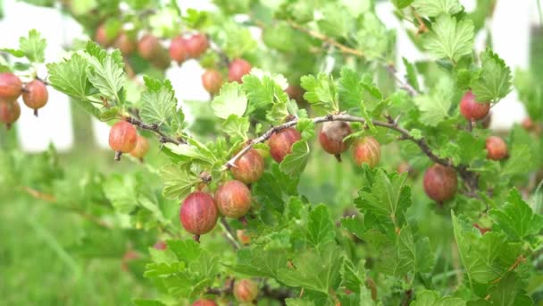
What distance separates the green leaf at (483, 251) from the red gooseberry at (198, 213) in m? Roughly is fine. 0.14m
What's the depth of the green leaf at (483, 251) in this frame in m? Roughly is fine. 0.48m
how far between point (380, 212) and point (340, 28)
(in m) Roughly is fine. 0.19m
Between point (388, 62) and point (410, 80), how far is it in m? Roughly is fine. 0.02m
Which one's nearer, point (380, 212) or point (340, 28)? Point (380, 212)
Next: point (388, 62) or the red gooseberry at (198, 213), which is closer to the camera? The red gooseberry at (198, 213)
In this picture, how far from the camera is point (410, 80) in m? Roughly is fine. 0.64m
